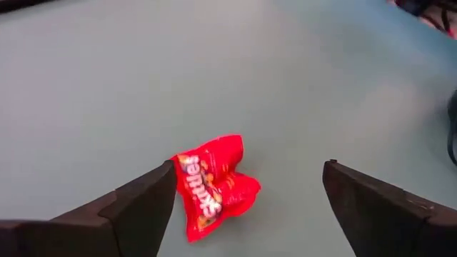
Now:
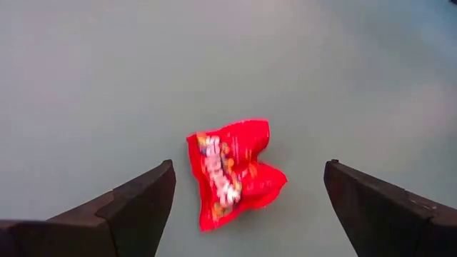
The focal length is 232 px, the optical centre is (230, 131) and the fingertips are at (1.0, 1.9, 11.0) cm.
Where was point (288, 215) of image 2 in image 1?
[264, 220]
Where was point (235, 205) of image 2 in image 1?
[217, 215]
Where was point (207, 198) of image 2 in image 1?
[192, 211]
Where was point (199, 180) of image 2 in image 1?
[183, 196]
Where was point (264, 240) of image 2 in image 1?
[245, 245]
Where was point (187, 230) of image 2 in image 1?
[176, 242]
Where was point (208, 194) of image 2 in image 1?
[193, 207]
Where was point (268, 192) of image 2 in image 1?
[245, 200]
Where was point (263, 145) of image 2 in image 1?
[238, 158]
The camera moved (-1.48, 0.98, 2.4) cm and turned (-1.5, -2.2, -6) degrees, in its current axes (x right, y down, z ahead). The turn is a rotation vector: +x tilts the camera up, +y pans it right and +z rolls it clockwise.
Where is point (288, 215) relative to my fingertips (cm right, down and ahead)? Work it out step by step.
Match in image 1: (264, 220)
Lens distortion: small
With the camera's turn undone = (264, 220) rotated by (1.5, 2.2, 6) degrees = (264, 217)
Shift in x = 264 − 288 = -24 px
Pixels from centre = 264 − 230 = 34 px
Depth = (focal length × move right − pixels from centre × move ahead) / shift = (232 × (-1.48) − 34 × 2.4) / (-24) = (-343.36 − 81.6) / (-24) = -424.96 / (-24) = 17.7 cm
Right of the camera = (x − centre x) × depth / focal length = (288 − 230) × 17.7 / 232 = 4.4 cm
Down from the camera = (y − centre y) × depth / focal length = (215 − 131) × 17.7 / 232 = 6.4 cm
From the fingertips = (right, down, depth) − fingertips = (4.4, 6.4, 17.7) − (1.0, 1.9, 11.0) = (3.4, 4.5, 6.7) cm
Would closing now pinch that exact spot? no
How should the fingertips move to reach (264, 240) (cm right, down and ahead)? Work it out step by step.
Match in image 1: (245, 245)
Lens distortion: small
With the camera's turn undone = (245, 245) rotated by (1.5, 2.2, 6) degrees = (242, 239)
Shift in x = 242 − 264 = -22 px
Pixels from centre = 242 − 230 = 12 px
Depth = (focal length × move right − pixels from centre × move ahead) / shift = (232 × (-1.48) − 12 × 2.4) / (-22) = (-343.36 − 28.8) / (-22) = -372.16 / (-22) = 16.9 cm
Right of the camera ≈ 2.5 cm
Down from the camera ≈ 8.1 cm
From the fingertips = (right, down, depth) − fingertips = (2.5, 8.1, 16.9) − (1.0, 1.9, 11.0) = (1.5, 6.2, 5.9) cm
Would closing now pinch that exact spot? no
